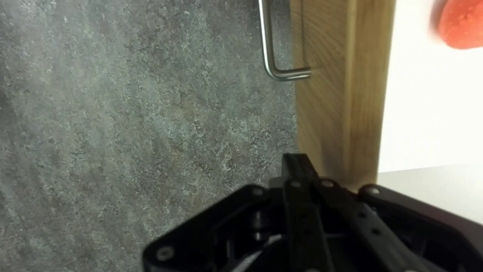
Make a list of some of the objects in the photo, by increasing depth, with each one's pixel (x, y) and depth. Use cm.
- wooden drawer: [345, 44], 12.2 cm
- red object: [460, 25], 19.3 cm

